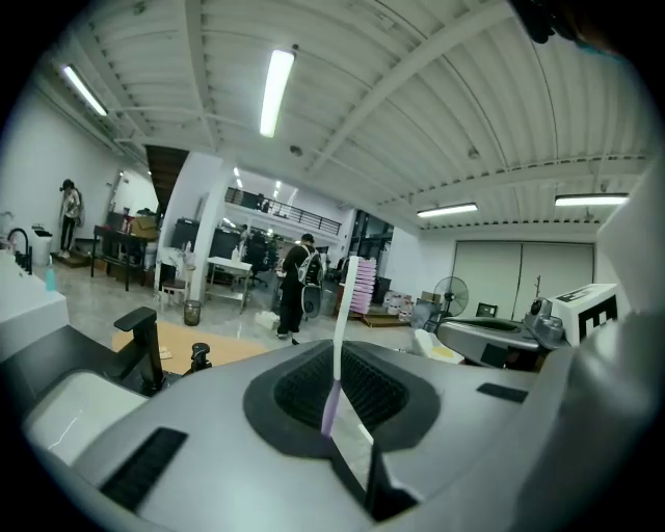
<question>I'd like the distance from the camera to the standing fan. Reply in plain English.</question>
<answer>Close to 2.62 meters.</answer>
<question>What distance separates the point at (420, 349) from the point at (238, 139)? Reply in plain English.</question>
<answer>~4.41 meters</answer>
